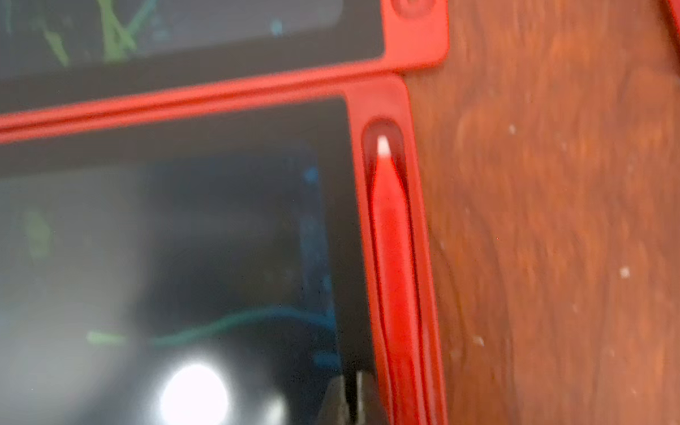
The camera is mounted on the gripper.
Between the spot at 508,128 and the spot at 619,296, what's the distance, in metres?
0.046 metres
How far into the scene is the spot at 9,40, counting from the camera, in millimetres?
103 millimetres
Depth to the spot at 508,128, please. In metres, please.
0.089 metres
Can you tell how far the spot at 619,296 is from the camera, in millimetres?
90 millimetres
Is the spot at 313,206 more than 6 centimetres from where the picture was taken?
yes
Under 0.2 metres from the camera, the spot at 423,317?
yes
